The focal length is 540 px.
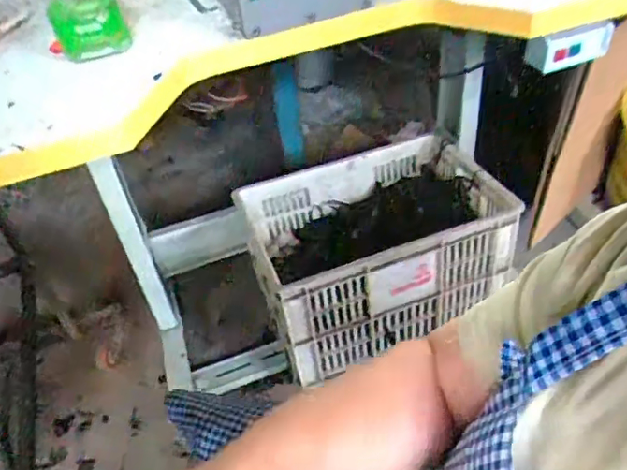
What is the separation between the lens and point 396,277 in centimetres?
104.9

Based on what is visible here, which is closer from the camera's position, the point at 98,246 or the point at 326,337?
the point at 326,337

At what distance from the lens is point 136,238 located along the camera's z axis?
1142 millimetres

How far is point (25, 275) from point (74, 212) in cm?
16.9

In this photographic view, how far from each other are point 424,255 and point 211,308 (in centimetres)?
63.3

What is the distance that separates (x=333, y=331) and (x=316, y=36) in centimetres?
57.0

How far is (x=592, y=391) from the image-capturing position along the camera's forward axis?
251mm

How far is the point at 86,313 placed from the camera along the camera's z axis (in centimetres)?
124.6

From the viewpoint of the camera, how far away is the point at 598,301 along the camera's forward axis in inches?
10.27

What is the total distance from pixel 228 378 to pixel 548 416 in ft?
3.461

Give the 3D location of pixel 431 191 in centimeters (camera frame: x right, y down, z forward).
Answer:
(29.6, -10.9, 134.9)

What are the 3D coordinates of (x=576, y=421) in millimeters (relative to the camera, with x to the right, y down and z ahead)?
(123, 87, 252)

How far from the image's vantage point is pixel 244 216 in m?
1.279

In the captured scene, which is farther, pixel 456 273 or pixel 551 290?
pixel 456 273

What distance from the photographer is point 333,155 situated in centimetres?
217.5

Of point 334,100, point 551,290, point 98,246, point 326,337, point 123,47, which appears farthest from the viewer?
point 334,100

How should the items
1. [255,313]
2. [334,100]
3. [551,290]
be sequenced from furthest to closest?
[334,100] > [255,313] > [551,290]

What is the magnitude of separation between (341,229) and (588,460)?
116.7 cm

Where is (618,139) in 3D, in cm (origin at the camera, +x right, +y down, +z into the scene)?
(80.3, -25.0, 142.1)

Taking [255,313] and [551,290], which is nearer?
[551,290]

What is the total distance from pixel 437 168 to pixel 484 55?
40.5 centimetres

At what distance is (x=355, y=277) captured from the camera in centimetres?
100.0

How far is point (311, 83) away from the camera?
2011 mm
